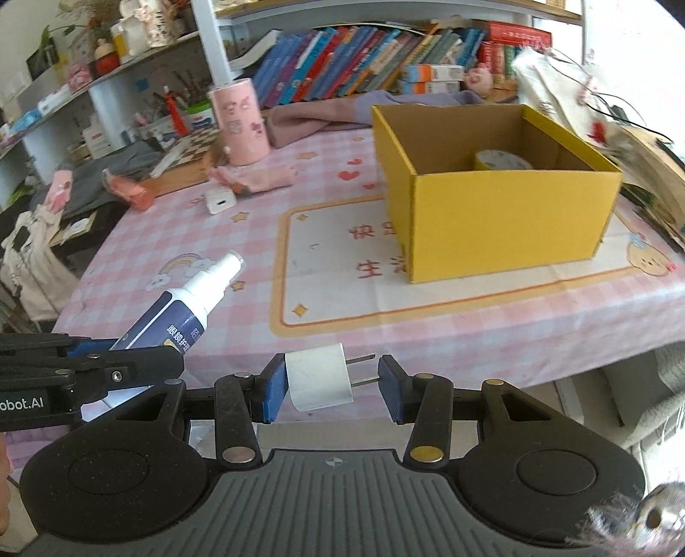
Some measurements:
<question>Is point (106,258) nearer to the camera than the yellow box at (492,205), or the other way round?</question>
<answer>yellow box at (492,205)</answer>
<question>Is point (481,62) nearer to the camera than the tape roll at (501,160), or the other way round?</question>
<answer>tape roll at (501,160)</answer>
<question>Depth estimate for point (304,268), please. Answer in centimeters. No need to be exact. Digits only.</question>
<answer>34</answer>
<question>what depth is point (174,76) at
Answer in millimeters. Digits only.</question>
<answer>732</answer>
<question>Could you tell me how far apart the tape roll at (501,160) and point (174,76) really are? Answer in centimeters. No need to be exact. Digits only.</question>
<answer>92</answer>
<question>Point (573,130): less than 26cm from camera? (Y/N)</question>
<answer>N.</answer>
